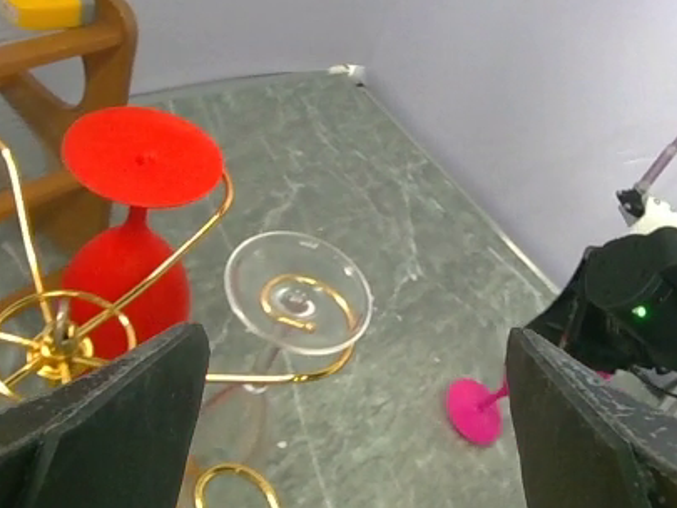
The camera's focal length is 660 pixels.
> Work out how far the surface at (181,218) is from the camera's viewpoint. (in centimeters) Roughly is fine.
The camera is separated from the surface at (181,218) by 77 cm.
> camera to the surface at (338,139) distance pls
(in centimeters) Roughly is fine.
The z-distance from the camera to the surface at (338,139) is 97 cm.
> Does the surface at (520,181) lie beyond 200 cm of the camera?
no
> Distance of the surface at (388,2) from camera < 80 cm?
no
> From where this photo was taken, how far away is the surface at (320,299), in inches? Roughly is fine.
The depth of the surface at (320,299) is 12 in.
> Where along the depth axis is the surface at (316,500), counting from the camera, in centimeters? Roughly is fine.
Seen from the camera, the surface at (316,500) lies at a depth of 60 cm.
